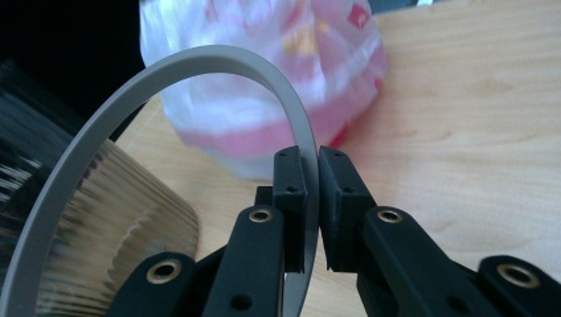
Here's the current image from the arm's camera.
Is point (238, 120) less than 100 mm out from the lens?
No.
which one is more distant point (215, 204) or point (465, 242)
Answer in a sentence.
Point (215, 204) sits farther back.
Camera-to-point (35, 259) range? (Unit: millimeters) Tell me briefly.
170 mm, roughly.
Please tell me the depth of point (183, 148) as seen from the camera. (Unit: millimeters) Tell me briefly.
528 mm, roughly.
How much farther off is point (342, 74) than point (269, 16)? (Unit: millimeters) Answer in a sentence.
It's 40 mm farther away.
